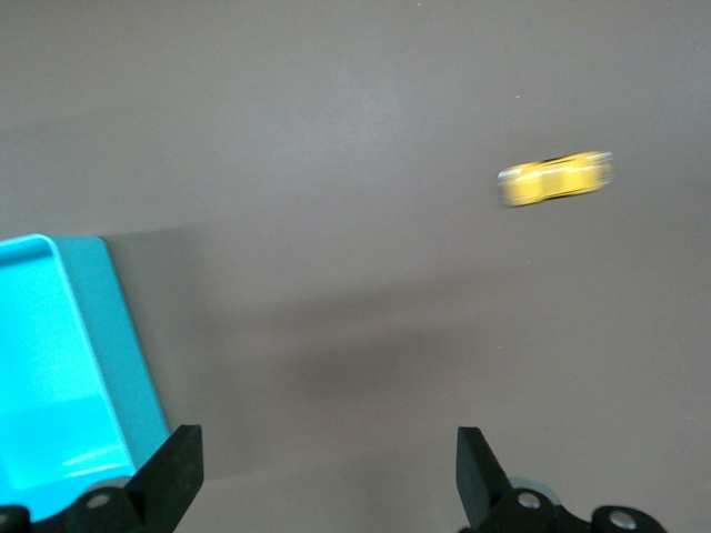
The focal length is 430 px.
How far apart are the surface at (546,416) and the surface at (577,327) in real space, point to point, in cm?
about 12.9 centimetres
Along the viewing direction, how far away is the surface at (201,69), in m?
about 0.481 metres
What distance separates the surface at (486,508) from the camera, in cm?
about 11.4 centimetres
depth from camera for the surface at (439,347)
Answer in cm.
about 55.0 centimetres
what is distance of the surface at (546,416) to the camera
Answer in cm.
about 57.1 centimetres
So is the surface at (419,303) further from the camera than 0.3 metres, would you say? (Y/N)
Y
